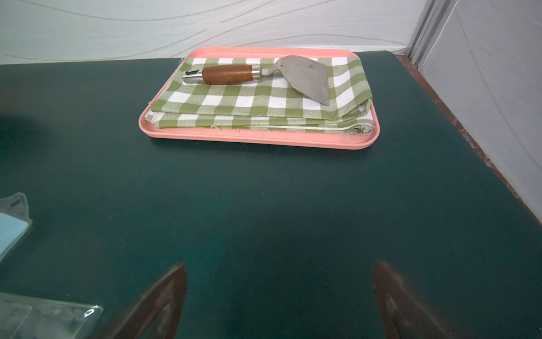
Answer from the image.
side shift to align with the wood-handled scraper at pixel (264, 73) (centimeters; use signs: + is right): -2.4
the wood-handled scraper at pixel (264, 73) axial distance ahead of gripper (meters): 0.263
